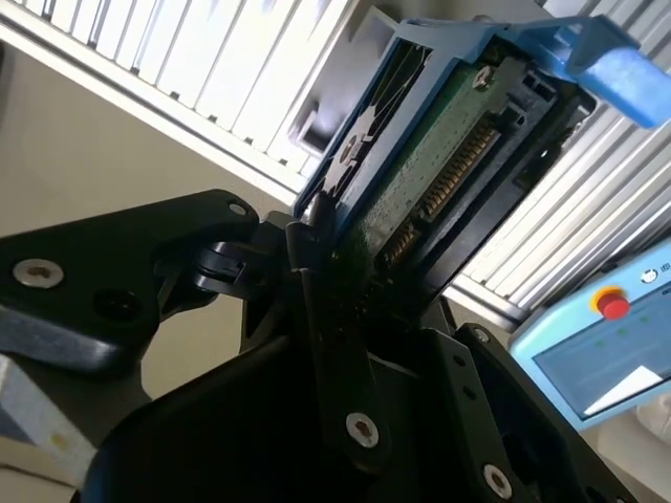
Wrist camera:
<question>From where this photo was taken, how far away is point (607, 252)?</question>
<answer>around 474mm</answer>
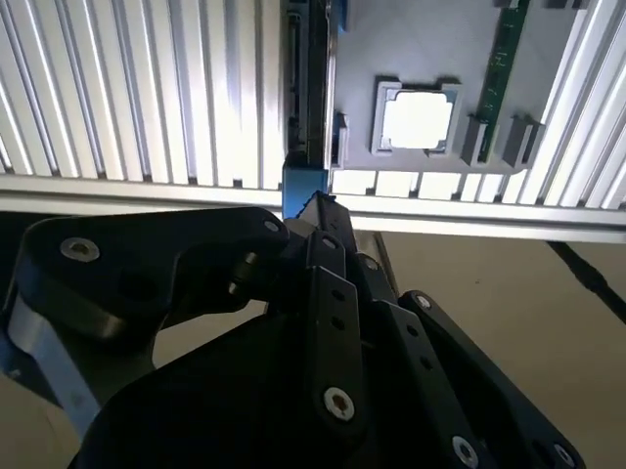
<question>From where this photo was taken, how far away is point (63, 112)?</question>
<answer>around 316mm</answer>
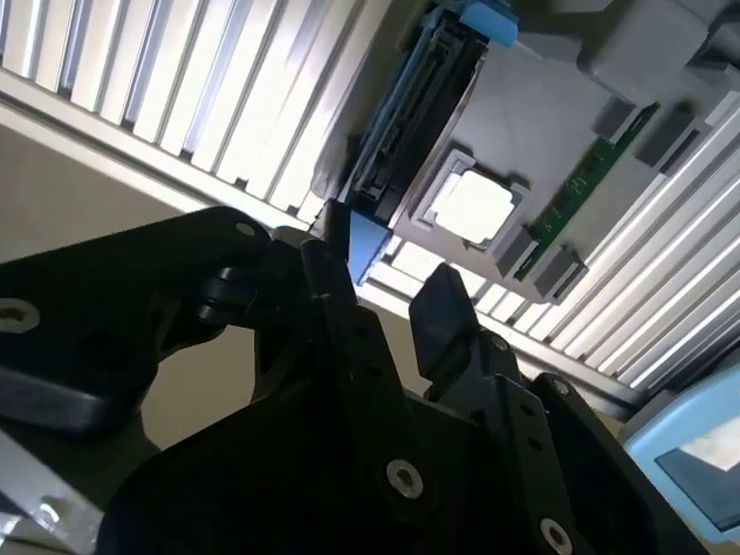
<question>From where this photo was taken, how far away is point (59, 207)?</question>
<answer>around 333mm</answer>
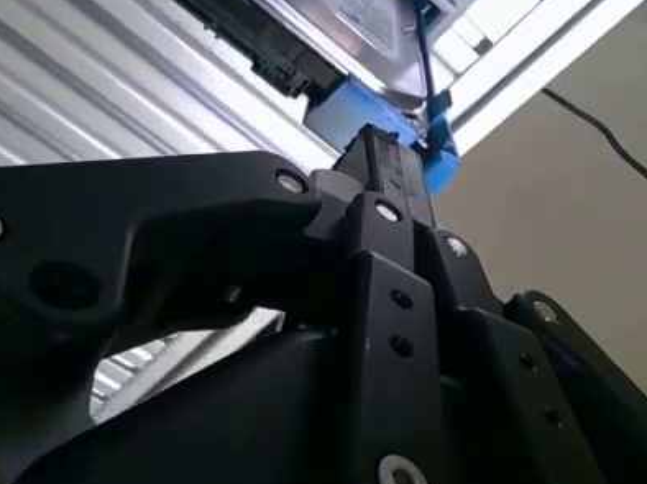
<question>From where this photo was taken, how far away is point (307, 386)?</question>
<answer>around 84mm</answer>
